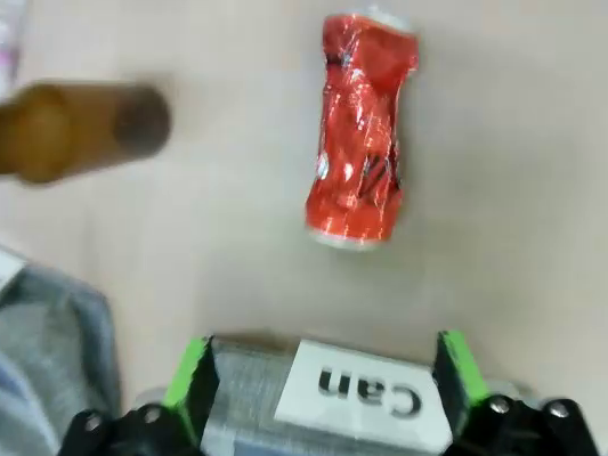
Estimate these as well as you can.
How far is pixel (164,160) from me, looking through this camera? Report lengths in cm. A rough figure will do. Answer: 28 cm
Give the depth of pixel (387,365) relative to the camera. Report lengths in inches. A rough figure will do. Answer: 11 in
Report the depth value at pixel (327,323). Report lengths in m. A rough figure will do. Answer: 0.29 m
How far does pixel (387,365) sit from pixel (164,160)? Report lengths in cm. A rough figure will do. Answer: 21 cm
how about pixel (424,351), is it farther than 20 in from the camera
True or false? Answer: False
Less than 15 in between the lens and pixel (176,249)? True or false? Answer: True
